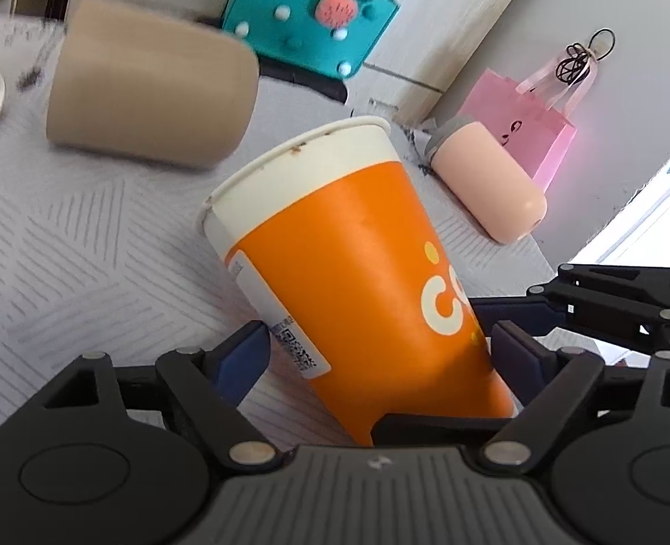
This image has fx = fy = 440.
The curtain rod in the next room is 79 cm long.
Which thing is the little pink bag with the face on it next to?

The peach object with a grey end

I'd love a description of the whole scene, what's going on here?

A dark gripper reaches in from the bottom of the view, with a tilted paper cup between its fingers. Behind it are a tan cylindrical object, a peach rounded object with a grey end, a small pink bag and a teal item with round decorations. The surface below has a pattern of fine lines in different directions.

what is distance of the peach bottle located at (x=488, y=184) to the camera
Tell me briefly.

33.8cm or so.

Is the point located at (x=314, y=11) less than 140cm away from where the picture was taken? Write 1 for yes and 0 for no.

1

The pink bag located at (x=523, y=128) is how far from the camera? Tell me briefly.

Maybe 86.7cm.

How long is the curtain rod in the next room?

79 cm

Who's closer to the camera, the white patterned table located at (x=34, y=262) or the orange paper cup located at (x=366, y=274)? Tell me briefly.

It looks like the orange paper cup is nearer.

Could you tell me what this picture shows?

A black robotic gripper is around an orange and white paper cup that is tilted over a patterned grey surface, with a few other objects nearby.

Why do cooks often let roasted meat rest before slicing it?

Resting helps the meat hold on to more of its juices when it is cut.

